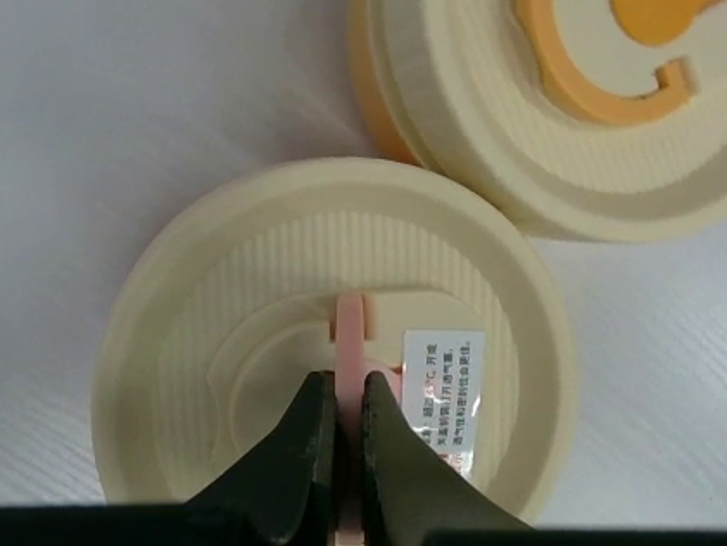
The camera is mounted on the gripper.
**the depth at the spot at [486, 280]?
A. 7.7 cm
B. 15.9 cm
C. 3.7 cm
D. 1.8 cm**
B.

**Compute the depth difference, the spot at [80, 469] minus the spot at [430, 301].
A. 2.6 cm
B. 5.1 cm
C. 0.7 cm
D. 1.3 cm**
B.

**camera to the spot at [422, 476] distance pls
A. 6.0 cm
B. 8.7 cm
C. 12.6 cm**
B.

**Camera-wise, the spot at [322, 128] or the spot at [539, 76], which is closer?
A. the spot at [322, 128]
B. the spot at [539, 76]**
B.

**Please verify whether the lens is less than 10 cm from the spot at [598, 95].
A. No
B. Yes**
A.

**How far apart are the spot at [422, 476] and the spot at [322, 128] in real space, point to point?
A. 8.1 cm
B. 14.3 cm
C. 44.0 cm
D. 25.1 cm**
B.

**Taking depth into account, what's the distance between the spot at [486, 280] and the spot at [598, 95]?
A. 2.4 cm
B. 4.9 cm**
B.

